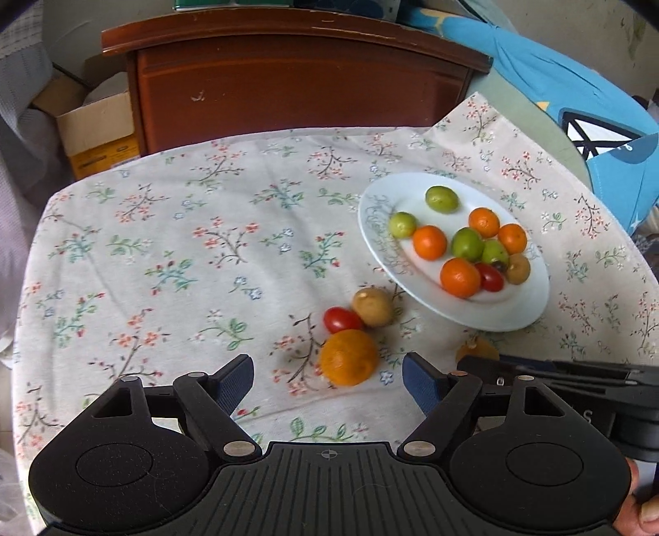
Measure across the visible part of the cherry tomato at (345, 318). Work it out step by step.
Actual size ≈ 2.3 cm
Endpoints: (323, 322), (358, 316)
Apparent size = √((358 - 323)² + (322 - 316)²) = 36 px
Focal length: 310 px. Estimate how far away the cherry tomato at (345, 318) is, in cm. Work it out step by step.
Distance from the camera = focal length · actual size / apparent size = 310 · 2.3 / 36 = 19.8 cm
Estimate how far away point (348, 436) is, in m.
0.162
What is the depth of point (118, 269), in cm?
20.3
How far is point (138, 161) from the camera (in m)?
0.276
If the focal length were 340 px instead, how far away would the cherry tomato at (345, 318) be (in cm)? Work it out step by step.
Distance from the camera = focal length · actual size / apparent size = 340 · 2.3 / 36 = 21.7 cm
